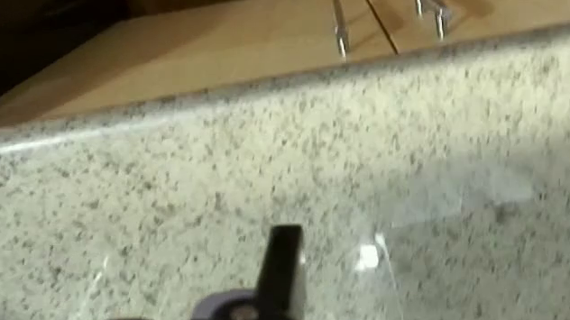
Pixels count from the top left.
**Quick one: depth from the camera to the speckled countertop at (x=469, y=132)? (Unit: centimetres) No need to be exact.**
approx. 41 centimetres

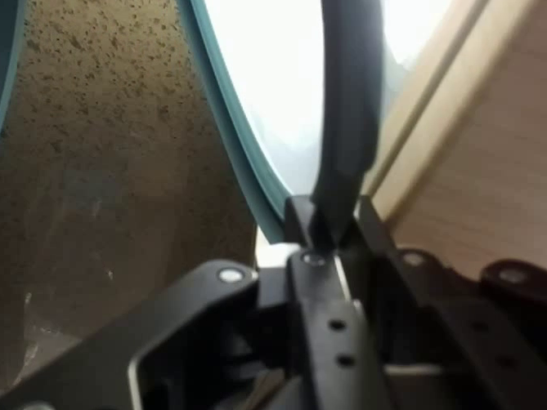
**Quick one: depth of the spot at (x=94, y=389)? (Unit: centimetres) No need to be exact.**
approx. 9 centimetres

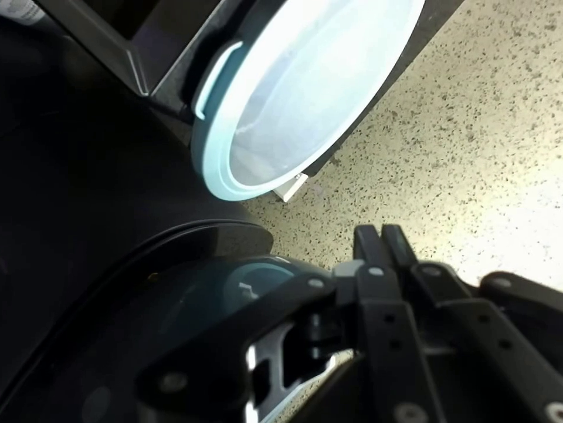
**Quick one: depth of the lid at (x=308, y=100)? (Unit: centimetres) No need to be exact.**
approx. 32 centimetres

